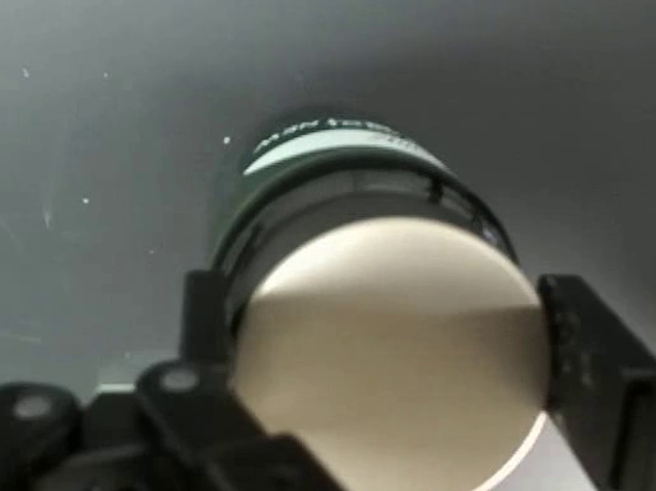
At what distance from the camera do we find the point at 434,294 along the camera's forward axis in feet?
0.530

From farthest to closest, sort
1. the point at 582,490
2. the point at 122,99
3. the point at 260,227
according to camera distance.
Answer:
the point at 582,490, the point at 122,99, the point at 260,227

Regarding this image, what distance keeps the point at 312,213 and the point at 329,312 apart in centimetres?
2.0

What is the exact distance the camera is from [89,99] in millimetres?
341

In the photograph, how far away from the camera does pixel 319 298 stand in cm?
15.9

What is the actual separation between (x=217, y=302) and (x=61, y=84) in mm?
217

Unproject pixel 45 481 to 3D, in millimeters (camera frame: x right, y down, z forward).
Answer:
(-33, 27, 106)

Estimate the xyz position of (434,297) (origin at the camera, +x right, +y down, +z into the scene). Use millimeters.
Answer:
(18, 9, 162)

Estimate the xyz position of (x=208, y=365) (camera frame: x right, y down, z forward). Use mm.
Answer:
(-17, 17, 128)

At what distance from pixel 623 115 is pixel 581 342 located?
0.244 metres

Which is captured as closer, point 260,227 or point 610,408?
point 610,408

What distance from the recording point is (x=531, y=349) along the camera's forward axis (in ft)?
0.545

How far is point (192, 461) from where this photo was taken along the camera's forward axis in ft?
0.331

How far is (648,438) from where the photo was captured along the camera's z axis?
13.1 centimetres

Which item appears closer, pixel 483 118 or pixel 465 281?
pixel 465 281

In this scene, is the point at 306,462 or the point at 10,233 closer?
the point at 306,462

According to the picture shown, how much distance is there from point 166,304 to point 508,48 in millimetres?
166

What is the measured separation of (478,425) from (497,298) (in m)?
0.023

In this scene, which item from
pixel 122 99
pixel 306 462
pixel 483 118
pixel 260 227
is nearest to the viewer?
pixel 306 462

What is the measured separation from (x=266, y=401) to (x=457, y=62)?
22.5 cm

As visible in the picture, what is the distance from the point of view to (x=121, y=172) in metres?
0.354

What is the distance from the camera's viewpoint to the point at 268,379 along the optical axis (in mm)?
161

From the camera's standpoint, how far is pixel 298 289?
15.8cm
